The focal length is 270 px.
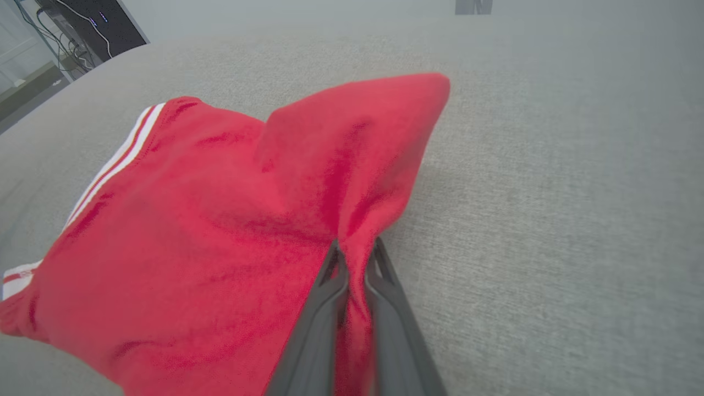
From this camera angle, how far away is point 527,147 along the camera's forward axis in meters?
0.146

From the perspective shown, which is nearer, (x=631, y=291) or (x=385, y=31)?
(x=631, y=291)

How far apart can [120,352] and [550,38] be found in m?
0.339

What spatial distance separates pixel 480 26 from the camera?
0.234m

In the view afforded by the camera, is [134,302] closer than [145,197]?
Yes

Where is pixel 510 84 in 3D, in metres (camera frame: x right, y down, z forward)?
(0.106, -0.090, 0.179)

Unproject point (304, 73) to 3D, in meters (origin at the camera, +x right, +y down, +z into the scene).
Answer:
(-0.042, -0.130, 0.242)

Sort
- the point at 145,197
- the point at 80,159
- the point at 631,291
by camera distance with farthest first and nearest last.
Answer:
1. the point at 80,159
2. the point at 145,197
3. the point at 631,291

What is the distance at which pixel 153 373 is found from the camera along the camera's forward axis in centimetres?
11.0

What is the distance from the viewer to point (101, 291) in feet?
0.434

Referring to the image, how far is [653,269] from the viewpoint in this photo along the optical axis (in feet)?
0.332

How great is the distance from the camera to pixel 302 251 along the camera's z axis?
4.80 inches

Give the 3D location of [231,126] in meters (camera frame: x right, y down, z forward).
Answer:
(-0.078, -0.060, 0.175)

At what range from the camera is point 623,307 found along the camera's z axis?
0.097 metres

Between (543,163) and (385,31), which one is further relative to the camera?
(385,31)

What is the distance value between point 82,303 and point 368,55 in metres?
0.261

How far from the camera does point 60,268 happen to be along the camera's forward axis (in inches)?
5.81

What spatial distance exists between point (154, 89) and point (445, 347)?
39.7 cm

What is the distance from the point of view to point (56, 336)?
5.10 inches

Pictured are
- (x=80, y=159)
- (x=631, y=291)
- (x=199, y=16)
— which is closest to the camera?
(x=631, y=291)

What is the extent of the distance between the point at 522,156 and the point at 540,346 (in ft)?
0.312

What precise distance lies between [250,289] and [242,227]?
31 mm

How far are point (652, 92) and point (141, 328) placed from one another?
301mm
